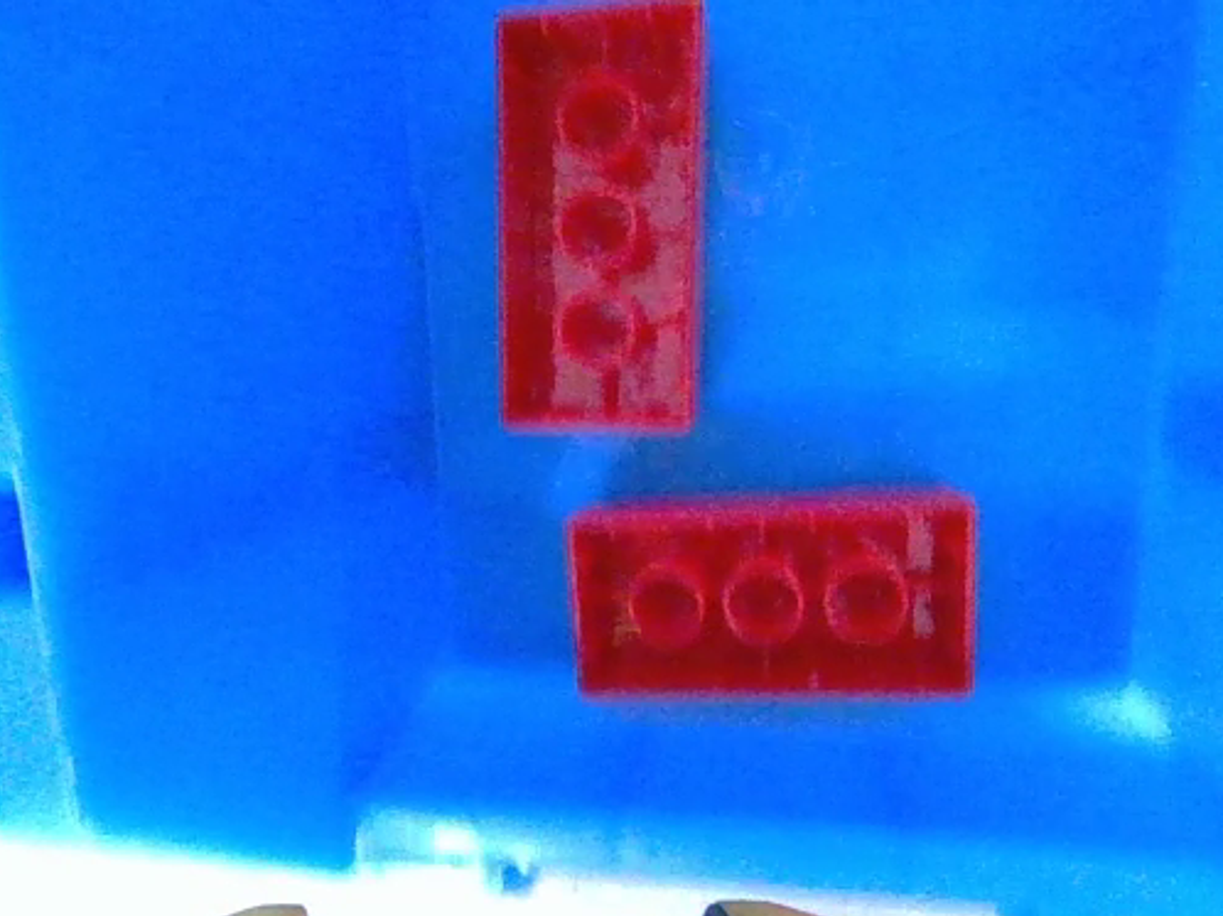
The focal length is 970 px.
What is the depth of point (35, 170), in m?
0.09
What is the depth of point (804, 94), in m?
0.16
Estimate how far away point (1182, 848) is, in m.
0.13
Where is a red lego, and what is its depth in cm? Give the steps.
Position in the image: (597, 84)
Edges: (501, 216), (697, 214)
Size in pixels = sqrt((697 - 501)^2 + (216 - 214)^2) = 196 px
True size: about 3.2 cm
Distance from the camera = focal length * true size / size in pixels = 970 * 3.2 / 196 = 15.8 cm
